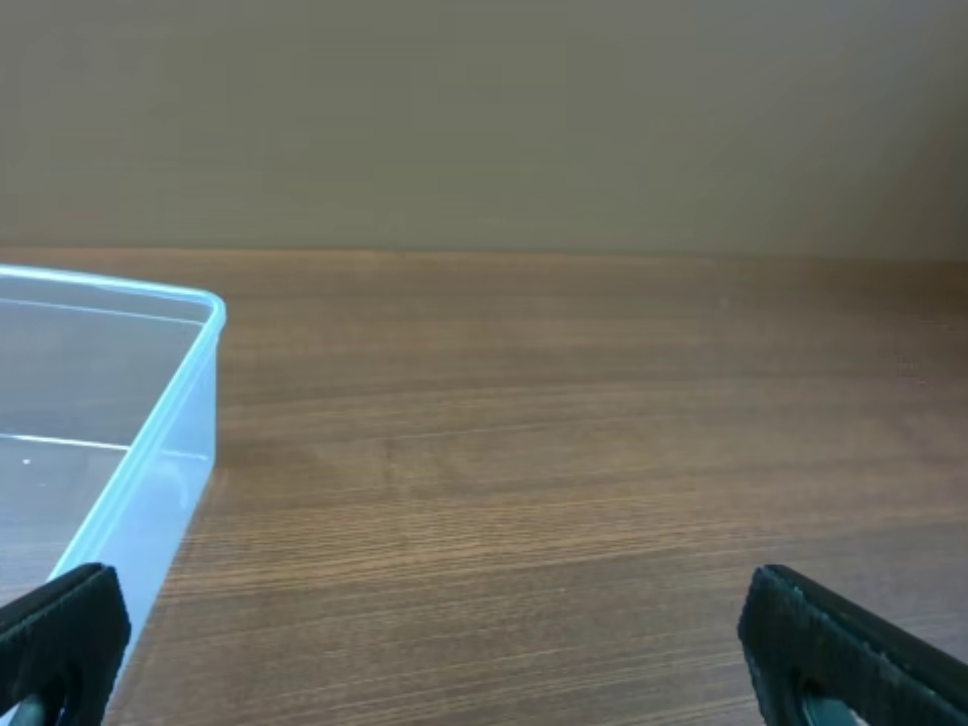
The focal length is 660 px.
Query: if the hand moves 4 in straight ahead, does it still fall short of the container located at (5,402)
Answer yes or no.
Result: Yes
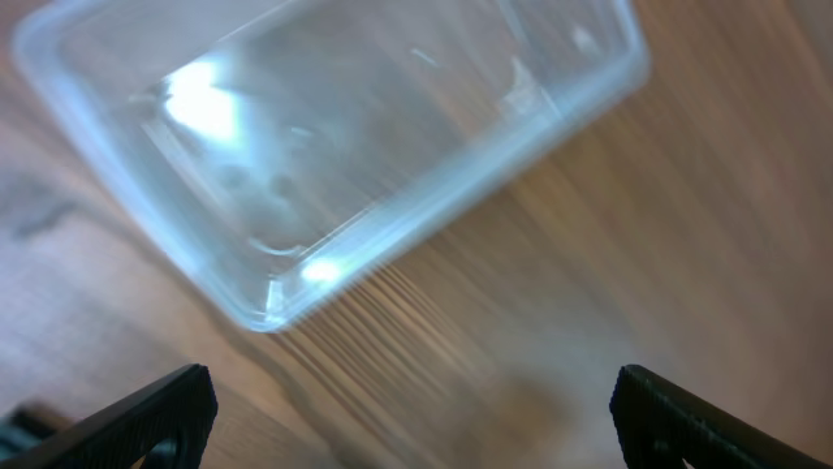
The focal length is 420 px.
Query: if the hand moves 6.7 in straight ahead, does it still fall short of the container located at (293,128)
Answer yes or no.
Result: Yes
